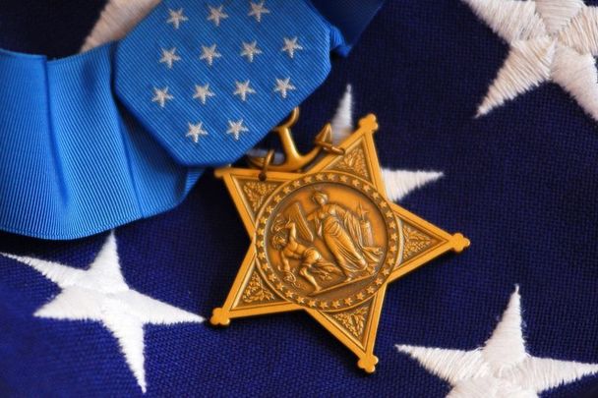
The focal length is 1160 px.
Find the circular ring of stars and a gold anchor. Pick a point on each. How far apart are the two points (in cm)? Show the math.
Circular ring of stars: pixel (381, 267), depth: about 24.2 cm
Gold anchor: pixel (292, 149), depth: about 25.0 cm
Difference in the image plane: about 3.1 cm
Depth difference = 25.0 - 24.2 = 0.8 cm
Distance = sqrt(difference in the image plane^2 + depth difference^2) = sqrt(3.1^2 + 0.8^2) = 3.2 cm
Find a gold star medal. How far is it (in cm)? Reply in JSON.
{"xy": [325, 237], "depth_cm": 24.3}
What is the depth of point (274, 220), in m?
0.25
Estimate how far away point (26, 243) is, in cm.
24.8
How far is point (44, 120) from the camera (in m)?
0.24
